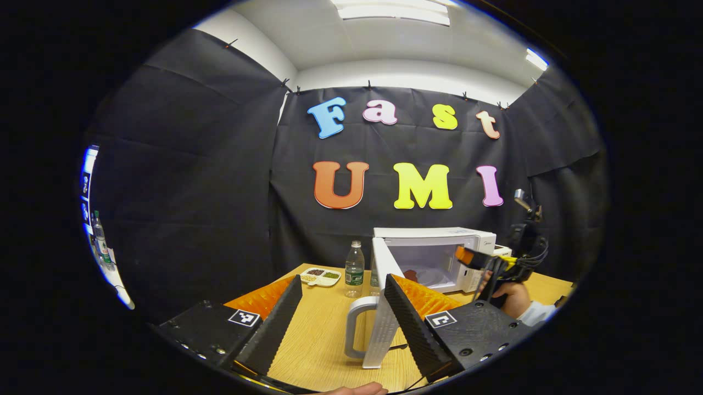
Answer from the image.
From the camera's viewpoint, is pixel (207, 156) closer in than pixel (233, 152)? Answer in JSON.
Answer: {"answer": true}
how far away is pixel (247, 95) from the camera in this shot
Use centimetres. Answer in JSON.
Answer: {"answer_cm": 67.6}
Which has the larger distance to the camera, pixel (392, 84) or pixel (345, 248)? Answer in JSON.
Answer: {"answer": "pixel (392, 84)"}
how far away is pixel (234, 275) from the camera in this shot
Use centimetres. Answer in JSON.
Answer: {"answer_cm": 61.9}
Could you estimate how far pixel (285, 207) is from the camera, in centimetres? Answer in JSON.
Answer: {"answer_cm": 87.8}
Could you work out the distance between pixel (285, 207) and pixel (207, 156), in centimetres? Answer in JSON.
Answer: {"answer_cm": 50.0}
